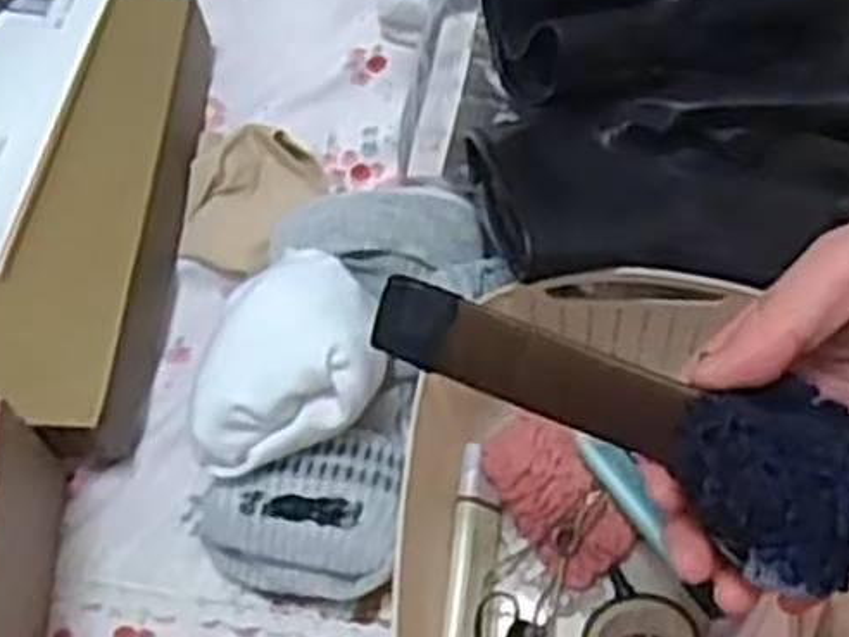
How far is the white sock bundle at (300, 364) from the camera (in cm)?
47.5
